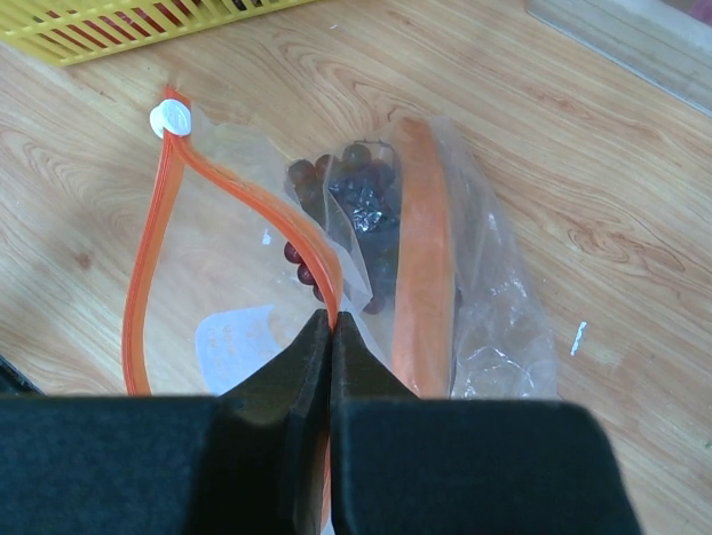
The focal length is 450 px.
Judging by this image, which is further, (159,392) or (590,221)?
(159,392)

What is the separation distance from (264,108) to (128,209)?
0.495ft

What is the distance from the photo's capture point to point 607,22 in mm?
310

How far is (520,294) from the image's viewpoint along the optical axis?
334 millimetres

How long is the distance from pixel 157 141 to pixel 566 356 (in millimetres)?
382

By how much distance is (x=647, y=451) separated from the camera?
310mm

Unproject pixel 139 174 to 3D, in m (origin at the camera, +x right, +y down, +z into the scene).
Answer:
(-0.194, -0.083, 0.394)

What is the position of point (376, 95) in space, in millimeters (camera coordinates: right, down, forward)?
(17, -142, 367)

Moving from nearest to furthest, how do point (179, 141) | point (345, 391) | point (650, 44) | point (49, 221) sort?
point (345, 391) → point (179, 141) → point (650, 44) → point (49, 221)

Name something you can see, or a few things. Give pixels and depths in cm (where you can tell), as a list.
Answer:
- zip-top bag (236, 280): 37.0 cm
- zipper (129, 301)

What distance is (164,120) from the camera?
18.1 cm

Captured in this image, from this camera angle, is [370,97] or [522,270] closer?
[522,270]

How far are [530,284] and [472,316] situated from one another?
0.165 feet

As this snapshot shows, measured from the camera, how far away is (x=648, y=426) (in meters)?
0.31

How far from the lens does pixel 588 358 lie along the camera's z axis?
322 mm

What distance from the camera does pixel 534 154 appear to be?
1.122 ft

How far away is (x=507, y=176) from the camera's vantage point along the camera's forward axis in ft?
1.13

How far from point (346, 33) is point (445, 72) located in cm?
9.3
